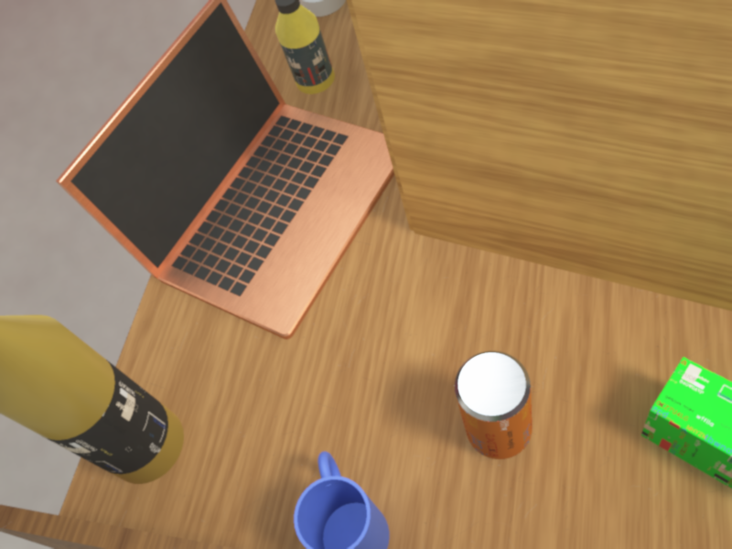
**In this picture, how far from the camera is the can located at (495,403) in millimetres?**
around 624 mm

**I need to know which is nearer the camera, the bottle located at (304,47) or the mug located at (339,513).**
the mug

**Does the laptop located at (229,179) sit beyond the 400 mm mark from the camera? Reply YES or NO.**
YES

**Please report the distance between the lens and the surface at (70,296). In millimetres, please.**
around 2138 mm

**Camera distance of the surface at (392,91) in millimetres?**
around 665 mm

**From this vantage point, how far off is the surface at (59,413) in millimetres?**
around 618 mm

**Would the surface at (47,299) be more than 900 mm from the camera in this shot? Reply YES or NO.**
YES

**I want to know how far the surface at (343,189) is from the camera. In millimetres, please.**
around 919 mm

